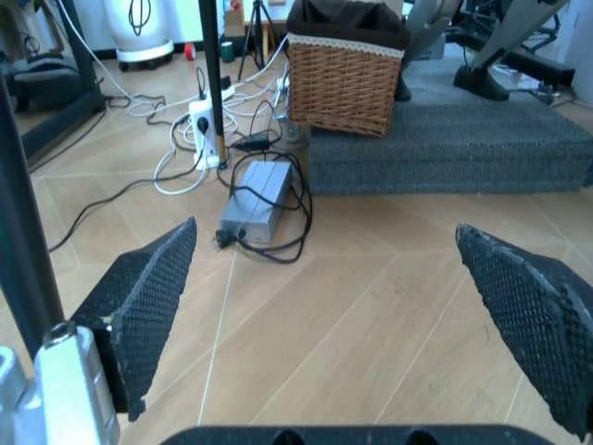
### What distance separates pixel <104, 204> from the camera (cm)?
Around 95.1 centimetres

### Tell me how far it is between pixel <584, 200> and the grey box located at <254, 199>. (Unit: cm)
Around 90.9 centimetres

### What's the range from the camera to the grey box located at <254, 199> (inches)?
Around 32.3 inches

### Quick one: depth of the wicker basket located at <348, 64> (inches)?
Around 31.3 inches

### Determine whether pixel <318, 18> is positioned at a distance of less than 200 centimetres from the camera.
Yes

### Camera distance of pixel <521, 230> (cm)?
Around 75.5 centimetres

